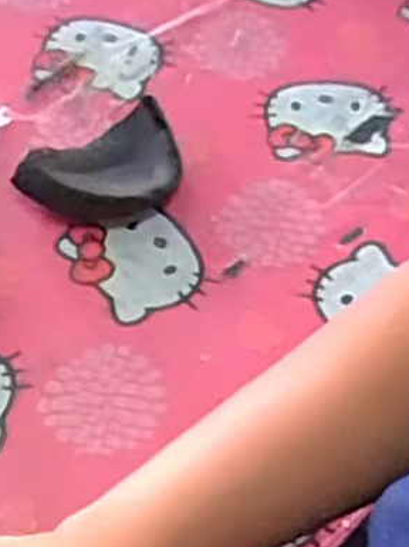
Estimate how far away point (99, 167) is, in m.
0.578
